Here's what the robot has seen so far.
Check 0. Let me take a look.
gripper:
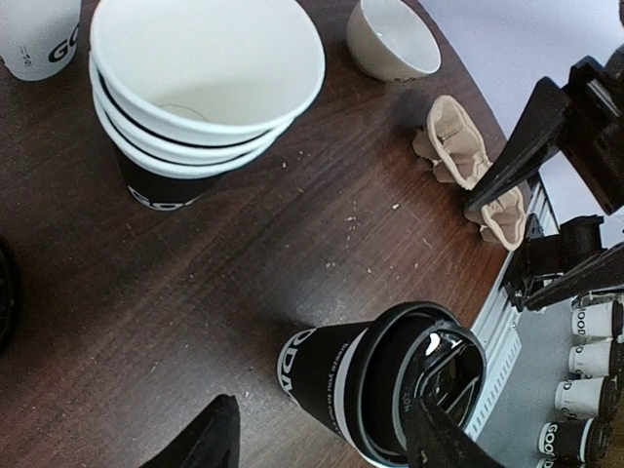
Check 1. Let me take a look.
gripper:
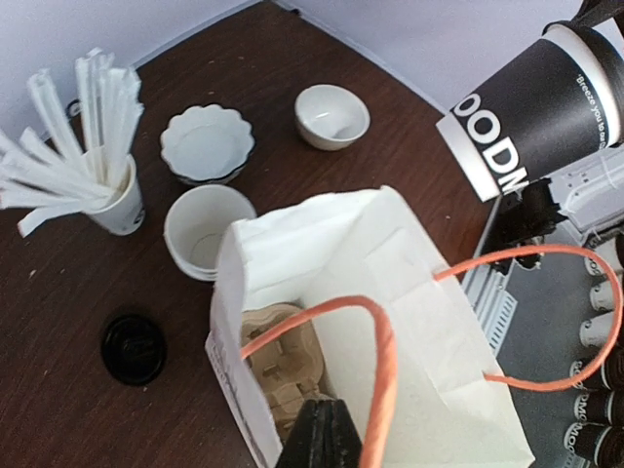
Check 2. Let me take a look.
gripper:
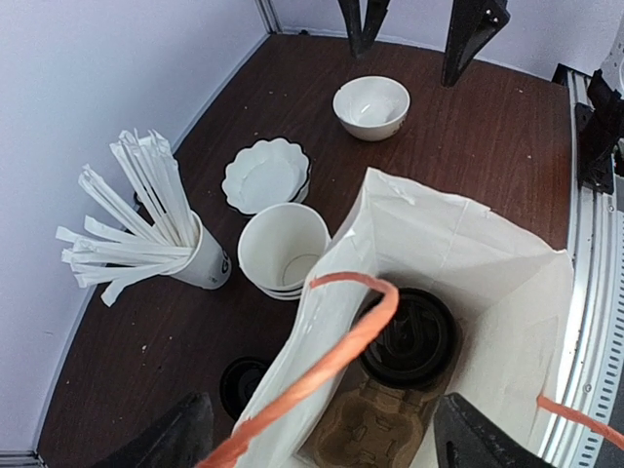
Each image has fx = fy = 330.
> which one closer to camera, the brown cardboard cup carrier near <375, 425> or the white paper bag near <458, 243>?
The white paper bag is nearer the lens.
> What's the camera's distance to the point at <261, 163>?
I'd estimate 52cm.
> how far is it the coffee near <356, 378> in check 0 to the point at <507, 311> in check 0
Roughly 39cm in a straight line.
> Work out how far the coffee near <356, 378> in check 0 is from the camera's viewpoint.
Roughly 14cm.
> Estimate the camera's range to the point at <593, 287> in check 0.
Somewhere near 11cm.
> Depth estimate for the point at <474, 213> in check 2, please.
I'd estimate 16cm.
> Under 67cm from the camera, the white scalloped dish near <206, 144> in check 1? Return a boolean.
true
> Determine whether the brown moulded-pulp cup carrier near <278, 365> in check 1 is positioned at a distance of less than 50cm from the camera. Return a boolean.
true
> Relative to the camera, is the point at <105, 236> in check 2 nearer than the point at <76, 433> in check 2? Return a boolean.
true
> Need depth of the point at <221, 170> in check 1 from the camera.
46cm or so.
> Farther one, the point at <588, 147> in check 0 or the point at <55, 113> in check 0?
The point at <55, 113> in check 0 is the farther one.
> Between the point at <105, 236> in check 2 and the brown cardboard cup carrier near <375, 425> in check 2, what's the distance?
Around 37cm.
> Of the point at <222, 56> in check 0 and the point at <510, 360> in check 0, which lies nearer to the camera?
The point at <222, 56> in check 0 is nearer the lens.
